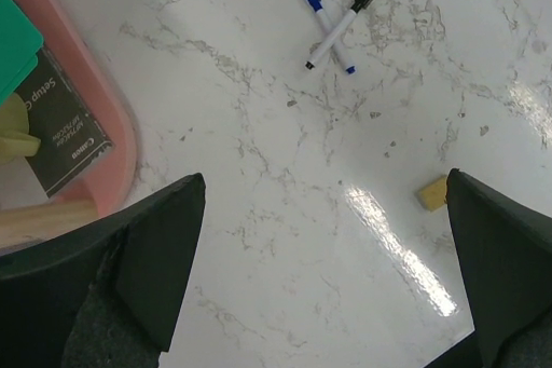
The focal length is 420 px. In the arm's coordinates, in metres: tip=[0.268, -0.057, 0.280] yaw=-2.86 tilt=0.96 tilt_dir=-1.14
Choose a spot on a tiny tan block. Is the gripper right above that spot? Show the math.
Tiny tan block: pixel (432, 191)
Going straight down, the gripper lands at: (386, 165)
Offset right in the image ≈ 0.043 m
Offset up in the image ≈ -0.024 m
Image right, in the arm's axes = (cos(yaw), sin(yaw)) = (cos(-2.86), sin(-2.86)) = (-0.961, -0.278)
Image up, in the arm's axes = (-sin(yaw), cos(yaw)) = (0.278, -0.961)
Move = offset right · image right + offset up · image up = 0.043 · (-0.961, -0.278) + (-0.024) · (0.278, -0.961) = (-0.048, 0.011) m
New position = tip + move = (0.268, -0.057) + (-0.048, 0.011) = (0.220, -0.046) m
Length of the move = √((-0.048)² + 0.011²) = 0.049 m
Lined up (within 0.02 m)? 0.049 ≥ 0.02, so no
